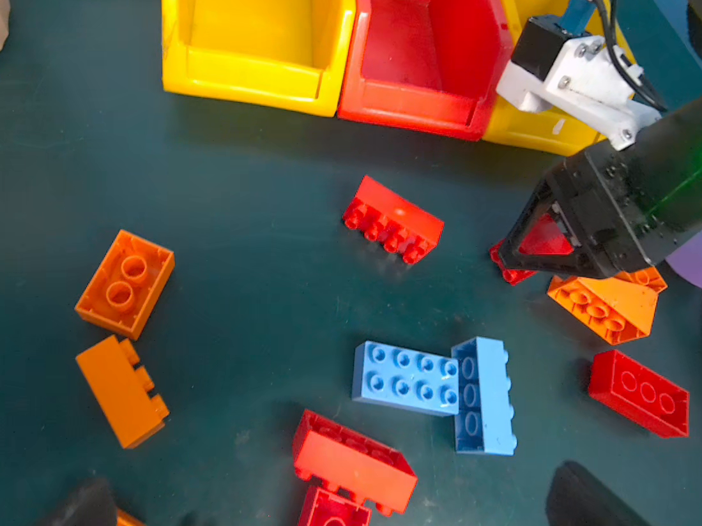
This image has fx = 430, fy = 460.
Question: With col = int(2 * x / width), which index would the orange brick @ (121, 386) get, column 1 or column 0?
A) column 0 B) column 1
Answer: A)

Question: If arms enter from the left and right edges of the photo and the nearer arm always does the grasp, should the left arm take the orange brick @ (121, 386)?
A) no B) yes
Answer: B)

